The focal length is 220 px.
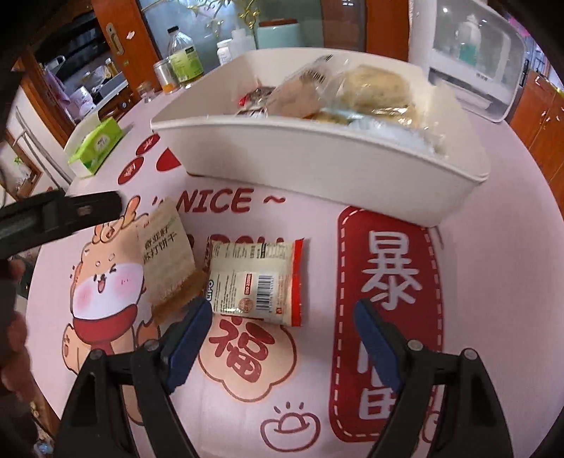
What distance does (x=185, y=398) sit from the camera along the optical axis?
5.08 inches

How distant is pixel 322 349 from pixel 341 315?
29mm

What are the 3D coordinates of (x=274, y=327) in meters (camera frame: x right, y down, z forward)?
(-0.006, 0.063, 0.151)

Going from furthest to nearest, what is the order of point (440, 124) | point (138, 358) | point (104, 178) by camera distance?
point (104, 178)
point (440, 124)
point (138, 358)

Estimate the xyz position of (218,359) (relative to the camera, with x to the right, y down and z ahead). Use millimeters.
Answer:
(-49, 90, 143)

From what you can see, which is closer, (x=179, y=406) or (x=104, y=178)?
(x=179, y=406)

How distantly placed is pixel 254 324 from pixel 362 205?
5.22 inches

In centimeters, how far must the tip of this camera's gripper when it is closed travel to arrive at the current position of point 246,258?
5.0

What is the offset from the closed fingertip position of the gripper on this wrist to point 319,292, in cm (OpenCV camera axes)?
(2.7, 0.1, 3.0)

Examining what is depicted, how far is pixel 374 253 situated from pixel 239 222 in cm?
12.3

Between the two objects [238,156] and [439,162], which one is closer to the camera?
[439,162]

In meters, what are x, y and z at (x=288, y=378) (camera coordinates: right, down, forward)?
(0.004, 0.098, 0.132)

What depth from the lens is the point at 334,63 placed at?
6.42 inches

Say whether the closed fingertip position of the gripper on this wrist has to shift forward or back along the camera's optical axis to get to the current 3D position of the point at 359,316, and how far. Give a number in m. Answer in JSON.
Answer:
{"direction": "back", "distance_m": 0.024}

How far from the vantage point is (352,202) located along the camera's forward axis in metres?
0.178

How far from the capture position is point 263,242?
7.24 inches

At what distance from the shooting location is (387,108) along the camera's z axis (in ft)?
0.542

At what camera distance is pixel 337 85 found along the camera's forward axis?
16.0 centimetres

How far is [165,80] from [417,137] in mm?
605

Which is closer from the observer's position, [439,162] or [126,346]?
[439,162]

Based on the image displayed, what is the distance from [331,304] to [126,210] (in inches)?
10.81

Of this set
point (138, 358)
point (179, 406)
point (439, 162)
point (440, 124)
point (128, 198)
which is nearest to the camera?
point (138, 358)

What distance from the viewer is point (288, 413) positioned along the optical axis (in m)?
0.120

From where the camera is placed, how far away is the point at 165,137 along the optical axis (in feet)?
0.576

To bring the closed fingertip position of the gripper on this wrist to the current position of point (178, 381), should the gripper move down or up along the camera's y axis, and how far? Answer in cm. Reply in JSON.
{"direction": "down", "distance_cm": 1.8}

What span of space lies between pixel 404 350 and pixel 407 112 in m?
0.217

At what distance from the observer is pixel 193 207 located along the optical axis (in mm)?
213
